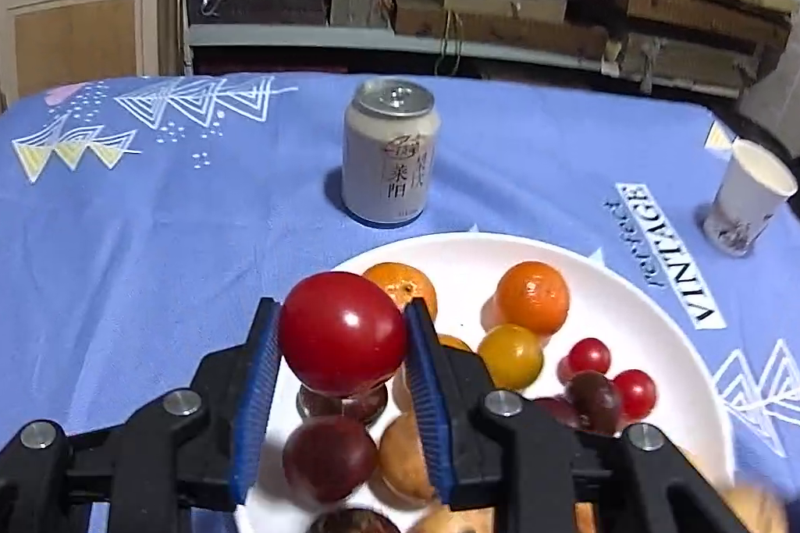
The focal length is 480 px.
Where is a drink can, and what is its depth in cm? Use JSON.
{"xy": [392, 122], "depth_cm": 30.1}
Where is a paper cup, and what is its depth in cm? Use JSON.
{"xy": [748, 193], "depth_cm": 29.2}
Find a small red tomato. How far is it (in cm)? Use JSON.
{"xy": [635, 387], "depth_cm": 20.5}
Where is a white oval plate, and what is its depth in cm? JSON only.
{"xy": [652, 344], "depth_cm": 23.5}
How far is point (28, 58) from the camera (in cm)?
109.9
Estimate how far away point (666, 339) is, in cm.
23.1
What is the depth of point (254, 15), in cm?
123.6
